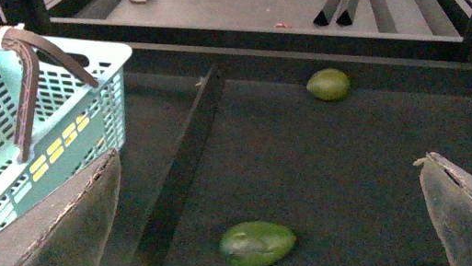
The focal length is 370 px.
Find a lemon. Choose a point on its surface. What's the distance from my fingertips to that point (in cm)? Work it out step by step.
Where the fingertips would meet: at (269, 163), depth ≈ 10.0 cm
Lemon: at (328, 84), depth ≈ 76.9 cm
Forward = object depth - fingertip depth = 76.9 - 10.0 = 66.9 cm
Right of the fingertips ≈ 17.8 cm
Down from the fingertips ≈ -1.7 cm
Straight-line distance = sqrt(forward^2 + right^2 + down^2) = sqrt(66.9^2 + 17.8^2 + (-1.7)^2) = 69.2 cm
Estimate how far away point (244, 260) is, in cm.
46.7
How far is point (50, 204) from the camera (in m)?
0.075
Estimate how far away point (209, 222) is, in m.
0.547
